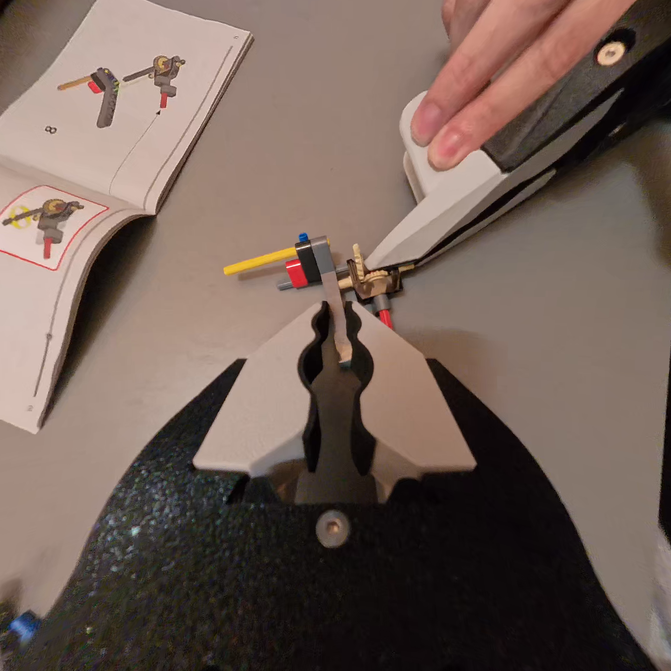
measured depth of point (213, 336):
5.9 inches.
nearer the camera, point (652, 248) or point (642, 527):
Point (642, 527).
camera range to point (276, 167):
6.7 inches.
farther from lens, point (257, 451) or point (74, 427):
Point (74, 427).
